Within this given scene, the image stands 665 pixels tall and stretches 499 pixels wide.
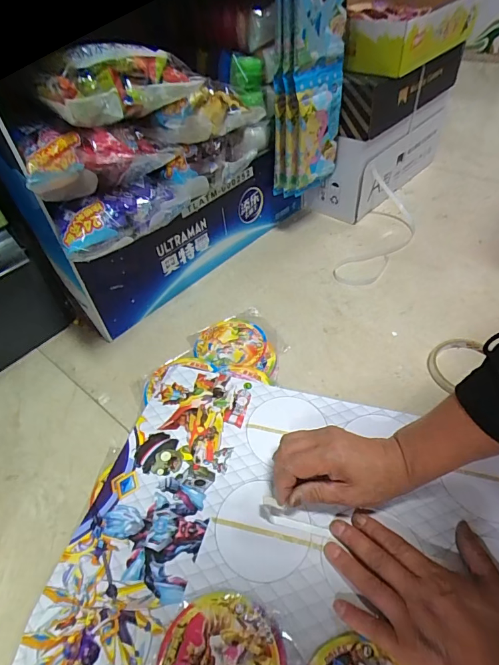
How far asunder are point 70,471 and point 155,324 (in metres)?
0.232

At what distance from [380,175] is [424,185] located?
0.524ft

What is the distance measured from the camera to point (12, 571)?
14.65 inches

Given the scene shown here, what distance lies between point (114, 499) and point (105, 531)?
30 millimetres

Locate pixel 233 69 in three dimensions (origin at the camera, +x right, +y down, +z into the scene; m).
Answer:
(-0.022, -0.372, 0.563)

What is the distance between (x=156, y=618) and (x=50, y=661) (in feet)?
0.278

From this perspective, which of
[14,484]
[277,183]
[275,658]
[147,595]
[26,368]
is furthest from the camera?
[277,183]

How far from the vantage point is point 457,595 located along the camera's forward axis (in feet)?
0.997

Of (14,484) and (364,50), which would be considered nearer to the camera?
(14,484)

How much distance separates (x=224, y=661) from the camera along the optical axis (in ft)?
0.999

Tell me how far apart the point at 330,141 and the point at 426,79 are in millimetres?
209

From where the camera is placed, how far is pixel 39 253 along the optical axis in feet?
1.679

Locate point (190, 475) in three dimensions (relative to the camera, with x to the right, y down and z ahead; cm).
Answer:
(-6.1, 14.7, 41.1)

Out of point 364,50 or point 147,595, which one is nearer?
point 147,595

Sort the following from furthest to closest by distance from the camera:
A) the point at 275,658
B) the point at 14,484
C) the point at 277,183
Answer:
the point at 277,183 > the point at 14,484 > the point at 275,658

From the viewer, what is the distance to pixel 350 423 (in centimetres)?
44.7

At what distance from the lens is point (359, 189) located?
2.266 feet

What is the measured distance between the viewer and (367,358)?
20.08 inches

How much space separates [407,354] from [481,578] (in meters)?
0.254

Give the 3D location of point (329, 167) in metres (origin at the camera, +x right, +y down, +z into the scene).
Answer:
(0.133, -0.273, 0.660)

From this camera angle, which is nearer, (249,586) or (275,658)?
(275,658)

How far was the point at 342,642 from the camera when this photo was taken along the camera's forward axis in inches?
12.28

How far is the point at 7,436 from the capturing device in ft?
1.563
